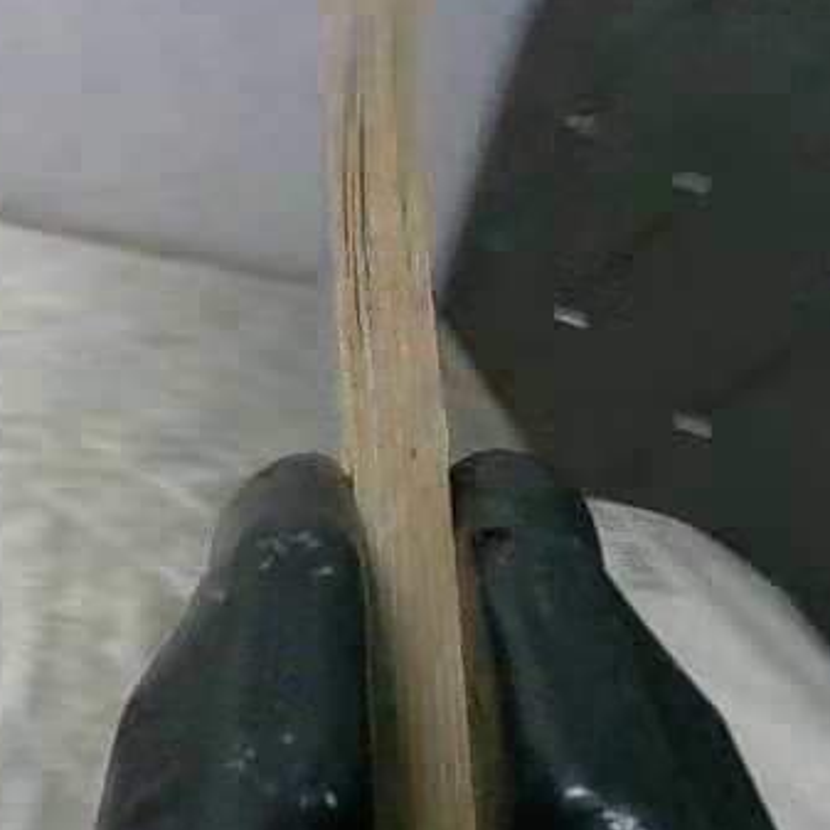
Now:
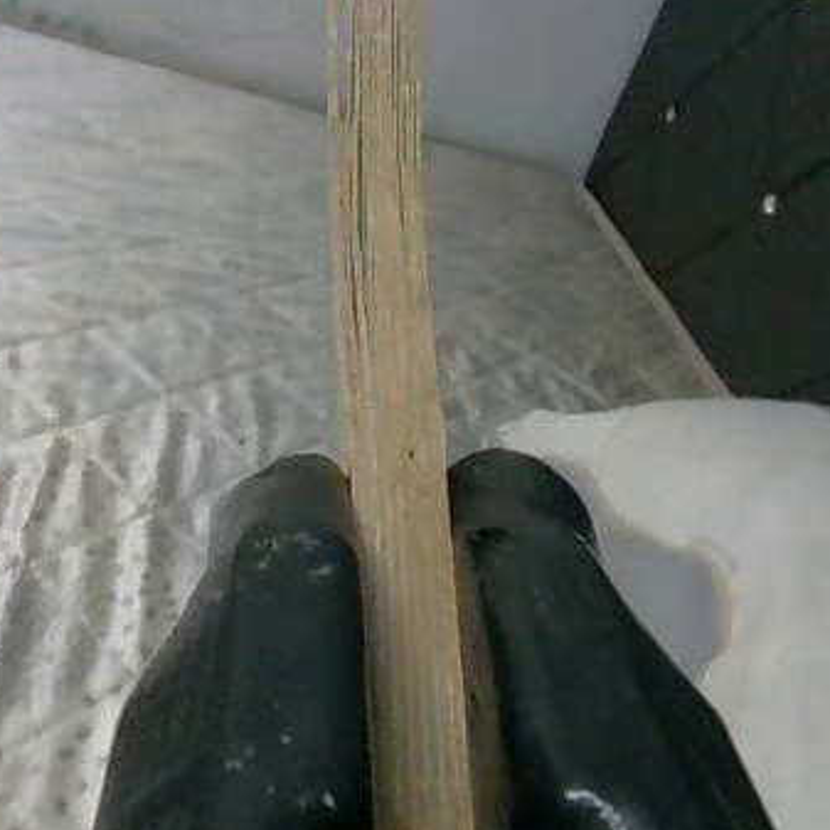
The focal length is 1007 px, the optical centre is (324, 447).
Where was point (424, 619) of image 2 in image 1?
moved
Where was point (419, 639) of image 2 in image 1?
moved
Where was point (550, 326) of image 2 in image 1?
hidden
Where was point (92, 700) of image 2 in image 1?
out of view
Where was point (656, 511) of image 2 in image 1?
hidden
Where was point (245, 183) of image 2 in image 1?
[81, 327]
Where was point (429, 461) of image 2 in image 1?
moved
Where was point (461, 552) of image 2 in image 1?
on the gripper
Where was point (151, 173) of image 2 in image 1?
out of view
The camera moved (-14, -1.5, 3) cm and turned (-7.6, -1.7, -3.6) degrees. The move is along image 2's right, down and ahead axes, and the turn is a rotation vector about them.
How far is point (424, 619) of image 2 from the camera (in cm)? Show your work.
Match in image 1: it moved, so can't triangulate
Depth ≈ 7.6 cm
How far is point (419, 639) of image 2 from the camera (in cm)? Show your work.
Match in image 1: it moved, so can't triangulate
Depth ≈ 7.5 cm
